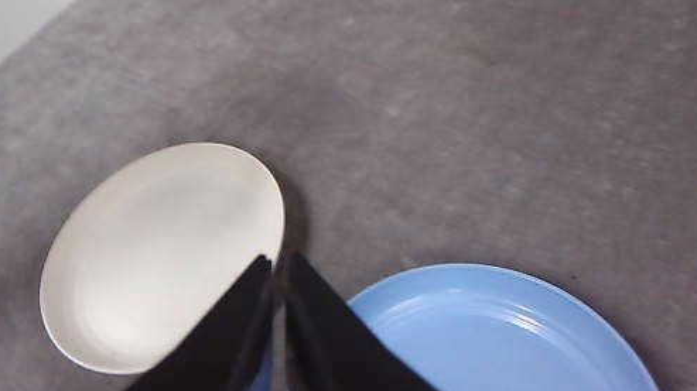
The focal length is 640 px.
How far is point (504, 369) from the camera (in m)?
0.367
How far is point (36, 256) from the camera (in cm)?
55.9
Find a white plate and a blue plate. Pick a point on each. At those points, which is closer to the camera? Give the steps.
White plate: pixel (159, 240), depth ~ 52.1 cm
Blue plate: pixel (511, 346), depth ~ 37.3 cm
Comparison: 37.3 < 52.1
Closer: blue plate
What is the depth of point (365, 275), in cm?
44.0
